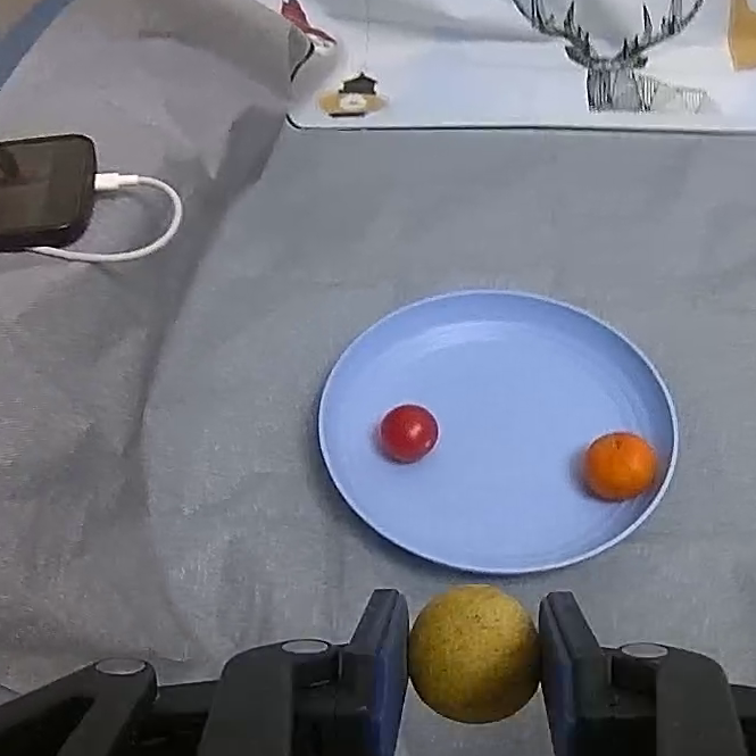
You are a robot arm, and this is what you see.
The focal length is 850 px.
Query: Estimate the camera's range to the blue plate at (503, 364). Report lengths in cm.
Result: 51.2 centimetres
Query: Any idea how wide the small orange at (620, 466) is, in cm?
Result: 4.4 centimetres
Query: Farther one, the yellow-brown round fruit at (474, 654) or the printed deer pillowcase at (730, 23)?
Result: the printed deer pillowcase
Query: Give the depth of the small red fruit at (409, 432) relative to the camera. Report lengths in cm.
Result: 45.6 centimetres
